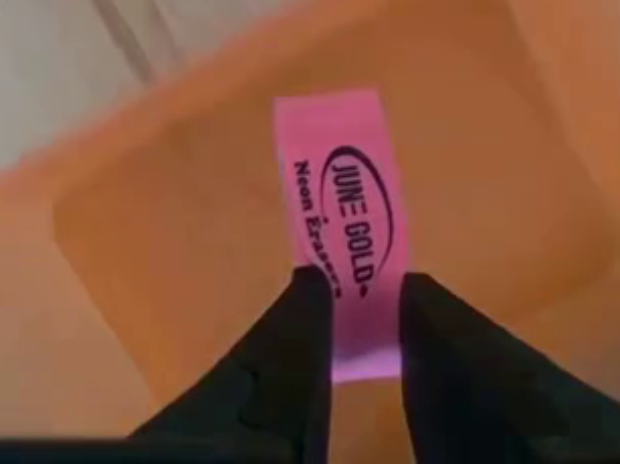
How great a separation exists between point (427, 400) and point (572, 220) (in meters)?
0.13

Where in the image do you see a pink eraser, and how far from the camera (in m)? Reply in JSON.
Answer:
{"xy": [342, 196], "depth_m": 0.106}

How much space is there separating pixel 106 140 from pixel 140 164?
14mm

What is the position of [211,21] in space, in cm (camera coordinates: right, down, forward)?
(-3.0, -6.3, 19.2)

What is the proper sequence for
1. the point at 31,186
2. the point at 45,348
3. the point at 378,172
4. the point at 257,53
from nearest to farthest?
the point at 378,172 < the point at 257,53 < the point at 31,186 < the point at 45,348

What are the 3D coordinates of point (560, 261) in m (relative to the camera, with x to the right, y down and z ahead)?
(0.077, 0.009, 0.201)

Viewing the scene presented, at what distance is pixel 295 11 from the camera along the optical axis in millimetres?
187

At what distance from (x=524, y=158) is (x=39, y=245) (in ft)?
0.54

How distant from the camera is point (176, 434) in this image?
0.188ft

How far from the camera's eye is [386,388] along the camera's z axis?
22.0cm

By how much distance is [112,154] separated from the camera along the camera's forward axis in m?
0.21

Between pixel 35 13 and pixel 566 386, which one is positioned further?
pixel 35 13

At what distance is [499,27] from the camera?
180mm

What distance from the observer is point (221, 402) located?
0.206 ft

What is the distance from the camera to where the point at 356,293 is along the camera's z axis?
0.10 m

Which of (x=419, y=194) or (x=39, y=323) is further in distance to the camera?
(x=39, y=323)

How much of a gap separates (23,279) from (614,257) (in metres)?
0.20

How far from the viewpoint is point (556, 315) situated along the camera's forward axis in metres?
0.21
